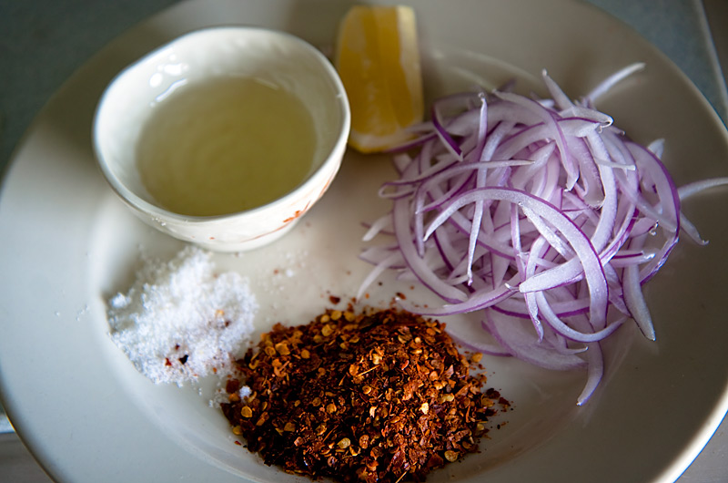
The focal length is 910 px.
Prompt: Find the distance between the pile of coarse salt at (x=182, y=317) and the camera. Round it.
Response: approx. 32 cm

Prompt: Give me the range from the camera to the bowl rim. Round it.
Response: approx. 29 cm

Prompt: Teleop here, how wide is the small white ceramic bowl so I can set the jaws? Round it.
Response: approx. 9 cm

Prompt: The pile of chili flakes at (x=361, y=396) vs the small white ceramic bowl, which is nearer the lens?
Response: the pile of chili flakes

